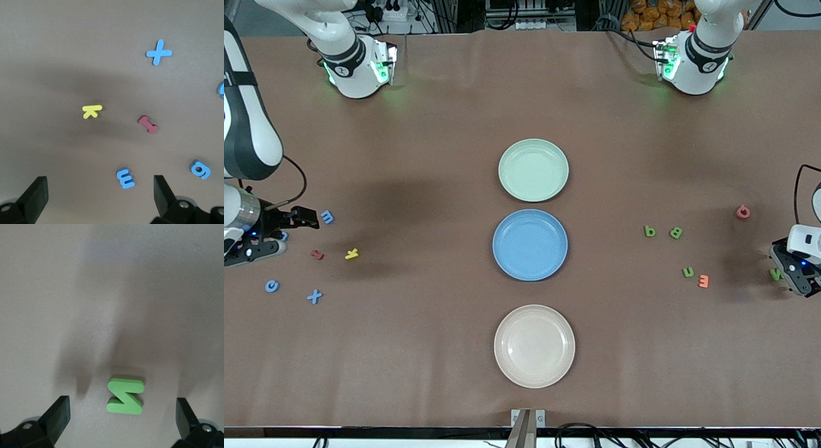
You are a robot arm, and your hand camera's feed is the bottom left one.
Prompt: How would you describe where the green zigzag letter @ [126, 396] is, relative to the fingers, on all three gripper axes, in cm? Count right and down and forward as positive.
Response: (+0.3, -1.1, -0.4)

